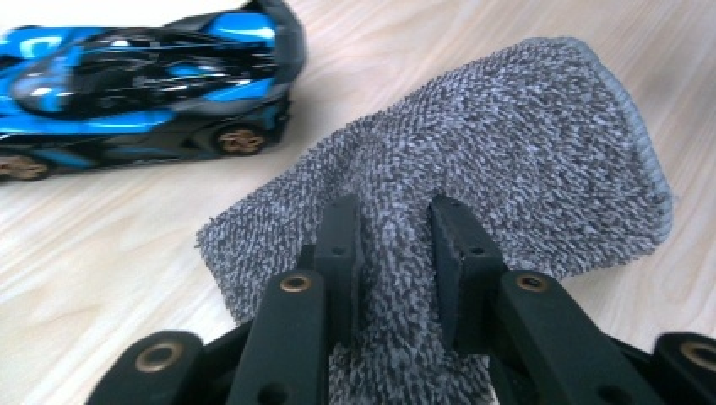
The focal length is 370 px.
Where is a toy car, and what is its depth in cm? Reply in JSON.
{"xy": [122, 97], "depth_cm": 14.2}
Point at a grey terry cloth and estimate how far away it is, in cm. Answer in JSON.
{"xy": [517, 137], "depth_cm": 9.3}
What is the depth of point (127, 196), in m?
0.15
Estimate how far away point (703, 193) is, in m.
0.17
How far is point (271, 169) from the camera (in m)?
0.16
